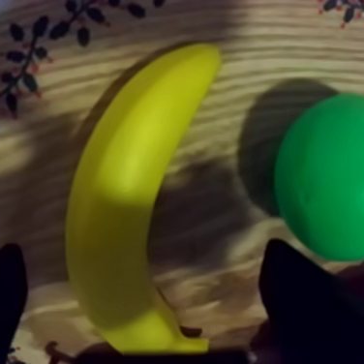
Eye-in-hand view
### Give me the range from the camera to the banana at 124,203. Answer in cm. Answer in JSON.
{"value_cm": 13.3}

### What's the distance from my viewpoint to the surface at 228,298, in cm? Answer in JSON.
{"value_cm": 19.9}

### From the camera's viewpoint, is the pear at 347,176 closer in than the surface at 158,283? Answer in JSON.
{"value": true}

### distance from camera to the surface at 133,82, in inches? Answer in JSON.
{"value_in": 5.4}

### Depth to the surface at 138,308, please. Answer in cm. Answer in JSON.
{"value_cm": 15.2}

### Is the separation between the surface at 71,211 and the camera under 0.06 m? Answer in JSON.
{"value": false}

